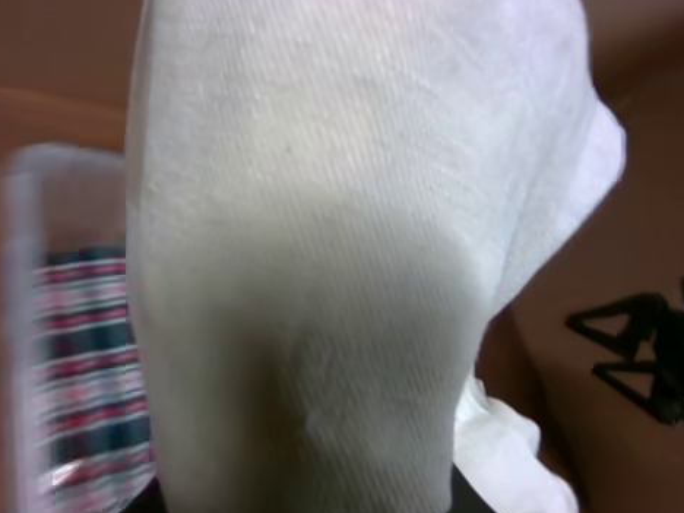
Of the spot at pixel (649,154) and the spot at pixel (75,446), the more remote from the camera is the spot at pixel (649,154).
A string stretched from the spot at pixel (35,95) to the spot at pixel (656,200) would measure 91 cm.
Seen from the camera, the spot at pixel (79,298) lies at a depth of 35 cm.
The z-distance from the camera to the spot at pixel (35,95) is 45 cm.
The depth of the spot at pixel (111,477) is 31 cm.
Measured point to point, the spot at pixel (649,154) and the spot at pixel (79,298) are 89 cm apart.
